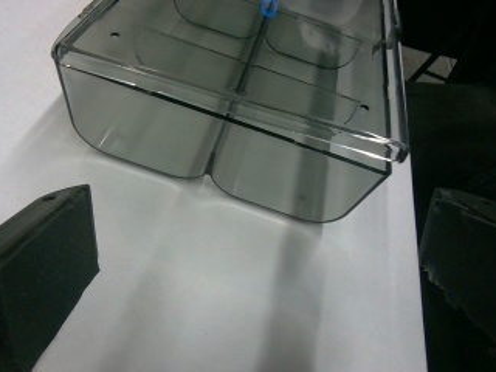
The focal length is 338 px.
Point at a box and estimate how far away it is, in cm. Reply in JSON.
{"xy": [231, 101], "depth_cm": 11.4}
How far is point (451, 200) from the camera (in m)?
0.08
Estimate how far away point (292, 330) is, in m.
0.12
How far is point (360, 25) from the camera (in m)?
0.22
